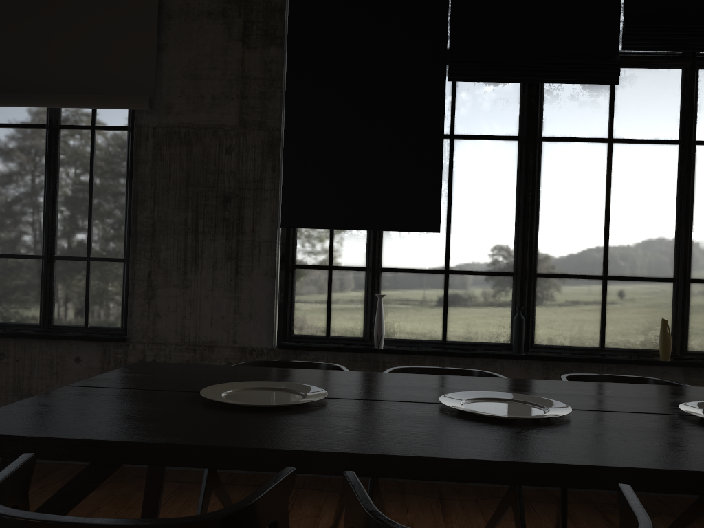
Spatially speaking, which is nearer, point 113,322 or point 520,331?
point 520,331

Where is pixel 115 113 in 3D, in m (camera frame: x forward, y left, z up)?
(4.80, 1.86, 1.34)

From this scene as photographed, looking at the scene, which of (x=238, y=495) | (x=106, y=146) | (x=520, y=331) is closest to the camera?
(x=238, y=495)

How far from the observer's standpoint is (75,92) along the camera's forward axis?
4652 mm

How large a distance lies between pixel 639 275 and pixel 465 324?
4.44 feet

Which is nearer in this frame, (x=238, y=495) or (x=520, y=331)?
(x=238, y=495)

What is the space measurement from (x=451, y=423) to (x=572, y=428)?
1.42 ft

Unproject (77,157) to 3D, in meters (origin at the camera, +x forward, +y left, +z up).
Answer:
(4.82, 2.17, 1.00)

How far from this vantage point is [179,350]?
4681mm

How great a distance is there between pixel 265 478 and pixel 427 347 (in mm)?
1560

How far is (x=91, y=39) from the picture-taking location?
467cm

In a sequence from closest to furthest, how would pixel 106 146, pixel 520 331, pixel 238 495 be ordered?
pixel 238 495
pixel 520 331
pixel 106 146

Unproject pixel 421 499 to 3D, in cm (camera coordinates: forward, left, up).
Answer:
(424, -49, -150)

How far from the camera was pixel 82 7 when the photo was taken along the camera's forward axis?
4671mm

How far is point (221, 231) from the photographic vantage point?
4.66 metres

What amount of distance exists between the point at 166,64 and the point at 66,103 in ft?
2.60

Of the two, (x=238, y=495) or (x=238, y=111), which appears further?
(x=238, y=111)

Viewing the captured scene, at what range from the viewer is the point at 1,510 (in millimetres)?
1300

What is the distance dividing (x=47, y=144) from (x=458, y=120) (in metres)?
3.24

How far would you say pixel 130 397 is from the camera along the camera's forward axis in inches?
96.4

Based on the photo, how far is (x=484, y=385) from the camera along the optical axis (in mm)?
3075

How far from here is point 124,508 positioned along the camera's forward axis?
12.7 ft

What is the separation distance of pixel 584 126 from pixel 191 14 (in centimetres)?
312
